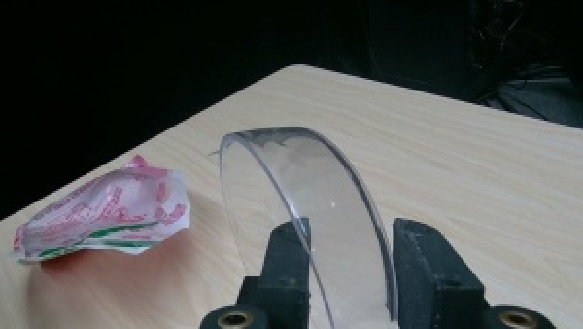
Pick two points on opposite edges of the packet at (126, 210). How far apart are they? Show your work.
Physical size ≈ 13.4 cm
Edges: (30, 262), (181, 181)
Apparent size = sqrt((181 - 30)^2 + (262 - 181)^2) = 171 px
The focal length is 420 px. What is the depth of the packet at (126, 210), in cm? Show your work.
Distance = focal length * physical size / apparent size = 420 * 13.4 / 171 = 32.9 cm
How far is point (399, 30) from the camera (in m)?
1.44
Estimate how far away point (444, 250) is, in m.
0.09
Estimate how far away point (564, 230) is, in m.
0.30
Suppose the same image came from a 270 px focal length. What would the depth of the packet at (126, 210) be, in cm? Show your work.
Distance = focal length * physical size / apparent size = 270 * 13.4 / 171 = 21.2 cm
